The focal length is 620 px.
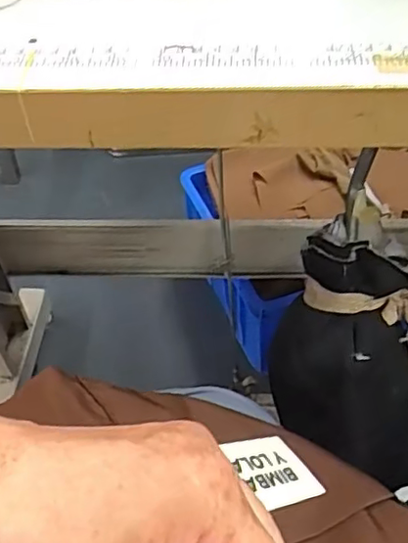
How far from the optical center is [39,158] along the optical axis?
1.449 m

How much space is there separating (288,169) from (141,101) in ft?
2.561

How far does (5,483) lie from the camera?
0.153 metres

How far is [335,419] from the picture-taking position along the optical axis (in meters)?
0.468

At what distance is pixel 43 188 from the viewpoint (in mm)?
1526

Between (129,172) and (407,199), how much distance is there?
703mm

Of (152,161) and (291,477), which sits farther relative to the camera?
(152,161)

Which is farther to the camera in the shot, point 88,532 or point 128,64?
point 128,64

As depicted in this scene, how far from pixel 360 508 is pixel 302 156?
0.823 meters

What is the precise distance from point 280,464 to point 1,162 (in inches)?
51.44

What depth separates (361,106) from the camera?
0.318 meters

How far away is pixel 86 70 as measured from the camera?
0.330 meters

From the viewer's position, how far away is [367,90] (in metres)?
0.311

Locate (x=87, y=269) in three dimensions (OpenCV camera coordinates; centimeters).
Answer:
(-18.3, -0.3, 97.8)

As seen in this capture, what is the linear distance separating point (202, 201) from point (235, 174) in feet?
0.304

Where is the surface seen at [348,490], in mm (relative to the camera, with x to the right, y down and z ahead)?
(77, 117, 330)

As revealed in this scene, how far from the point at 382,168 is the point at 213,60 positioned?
0.688 m

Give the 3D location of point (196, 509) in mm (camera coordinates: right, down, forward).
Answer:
(-2, 64, 164)

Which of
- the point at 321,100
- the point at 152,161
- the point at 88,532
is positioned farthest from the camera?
the point at 152,161

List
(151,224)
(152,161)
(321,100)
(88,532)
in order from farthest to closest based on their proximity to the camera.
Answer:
(152,161)
(151,224)
(321,100)
(88,532)

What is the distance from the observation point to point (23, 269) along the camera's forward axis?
0.981 m

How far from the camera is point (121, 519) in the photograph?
15.8 cm

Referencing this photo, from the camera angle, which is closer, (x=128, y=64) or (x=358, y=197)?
(x=128, y=64)
